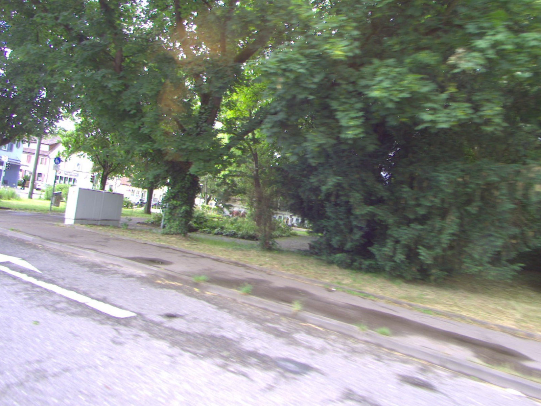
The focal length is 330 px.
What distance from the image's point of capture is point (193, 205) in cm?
1270

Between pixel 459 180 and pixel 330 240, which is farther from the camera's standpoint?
pixel 330 240

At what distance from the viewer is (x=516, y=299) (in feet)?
22.7

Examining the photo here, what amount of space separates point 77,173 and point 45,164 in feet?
19.5

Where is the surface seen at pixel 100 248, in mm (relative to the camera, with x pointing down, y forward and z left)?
(1041, 8086, 3987)

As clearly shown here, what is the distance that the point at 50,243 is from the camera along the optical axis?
26.5ft

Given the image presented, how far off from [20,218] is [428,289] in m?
14.8

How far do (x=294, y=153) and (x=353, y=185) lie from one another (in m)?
1.95

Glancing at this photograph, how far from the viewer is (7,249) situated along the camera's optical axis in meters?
7.36

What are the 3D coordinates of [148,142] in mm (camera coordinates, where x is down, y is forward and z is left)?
(-1769, 10482, 3689)

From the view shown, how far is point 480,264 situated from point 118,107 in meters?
9.75

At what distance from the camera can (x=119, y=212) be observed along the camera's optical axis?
558 inches

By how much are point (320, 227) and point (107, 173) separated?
1162 inches

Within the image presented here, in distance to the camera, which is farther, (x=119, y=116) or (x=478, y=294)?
(x=119, y=116)

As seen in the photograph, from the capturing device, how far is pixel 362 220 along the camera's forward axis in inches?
293

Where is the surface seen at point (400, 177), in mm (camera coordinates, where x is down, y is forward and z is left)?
(-536, 7164, -2862)

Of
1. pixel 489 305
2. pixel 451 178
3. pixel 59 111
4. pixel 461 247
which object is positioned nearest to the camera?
pixel 451 178

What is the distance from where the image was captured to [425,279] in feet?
27.8

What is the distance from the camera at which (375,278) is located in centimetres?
794

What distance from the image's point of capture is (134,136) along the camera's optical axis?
1025cm

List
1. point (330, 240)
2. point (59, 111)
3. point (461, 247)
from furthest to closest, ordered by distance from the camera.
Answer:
point (59, 111) → point (330, 240) → point (461, 247)

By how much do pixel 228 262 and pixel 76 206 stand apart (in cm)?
698
